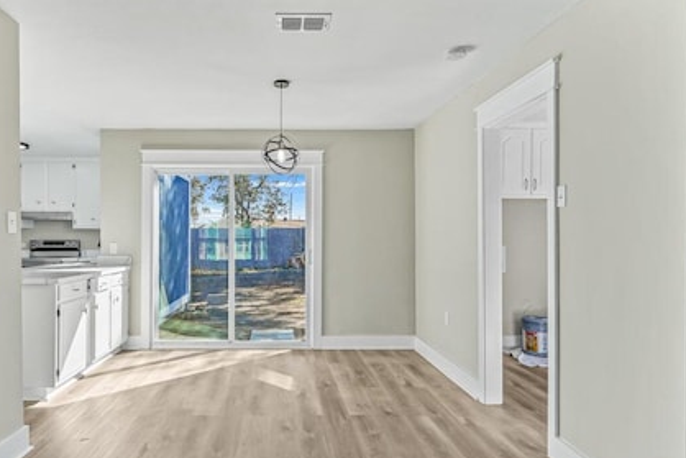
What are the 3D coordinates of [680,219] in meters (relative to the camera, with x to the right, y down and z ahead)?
(1.27, -0.03, 2.23)

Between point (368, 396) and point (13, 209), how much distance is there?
2.81 meters

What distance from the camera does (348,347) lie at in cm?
604

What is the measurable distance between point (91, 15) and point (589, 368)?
316 cm

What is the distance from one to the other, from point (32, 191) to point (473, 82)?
19.8 feet

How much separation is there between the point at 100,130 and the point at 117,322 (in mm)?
2103

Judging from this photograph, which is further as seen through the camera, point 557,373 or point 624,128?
point 557,373

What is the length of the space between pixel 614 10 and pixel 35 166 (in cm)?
717

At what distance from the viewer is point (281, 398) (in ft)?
13.5

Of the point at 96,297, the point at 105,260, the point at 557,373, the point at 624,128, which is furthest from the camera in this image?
the point at 105,260

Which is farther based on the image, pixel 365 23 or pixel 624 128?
pixel 365 23

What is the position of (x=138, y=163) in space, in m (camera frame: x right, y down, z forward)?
(-2.24, -0.72, 5.80)

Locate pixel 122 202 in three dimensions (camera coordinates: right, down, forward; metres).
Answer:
(-2.43, -0.29, 5.78)

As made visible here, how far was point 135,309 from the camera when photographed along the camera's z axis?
18.8ft

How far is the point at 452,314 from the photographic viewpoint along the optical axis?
194 inches

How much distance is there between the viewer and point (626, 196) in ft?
8.39

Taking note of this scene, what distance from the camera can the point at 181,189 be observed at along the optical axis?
6.00 m

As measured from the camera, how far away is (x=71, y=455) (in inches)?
113

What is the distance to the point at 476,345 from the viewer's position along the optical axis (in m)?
4.29

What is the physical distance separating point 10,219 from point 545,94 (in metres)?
3.12

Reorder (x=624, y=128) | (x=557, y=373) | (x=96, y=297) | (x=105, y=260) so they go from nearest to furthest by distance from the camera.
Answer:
1. (x=624, y=128)
2. (x=557, y=373)
3. (x=96, y=297)
4. (x=105, y=260)

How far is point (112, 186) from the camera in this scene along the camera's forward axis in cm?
575
